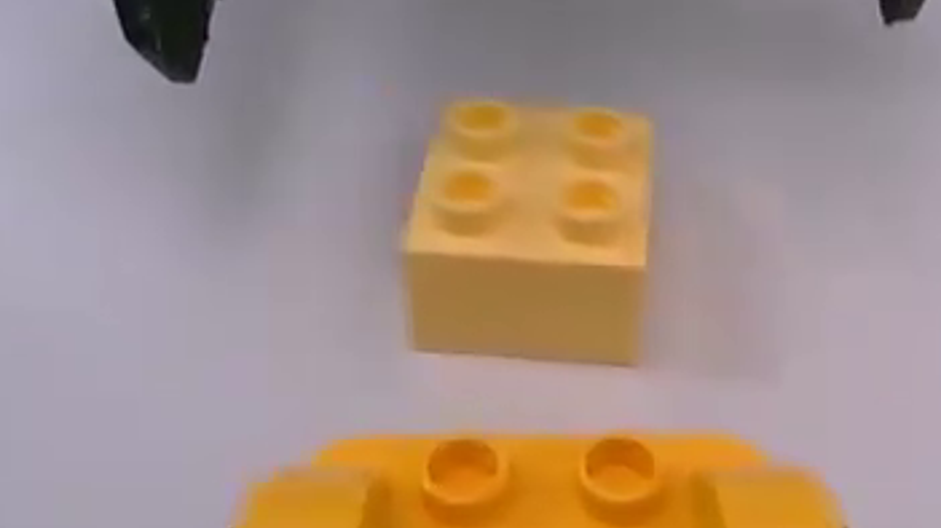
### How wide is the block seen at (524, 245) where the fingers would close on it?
33 millimeters

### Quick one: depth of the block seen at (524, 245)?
140 millimeters

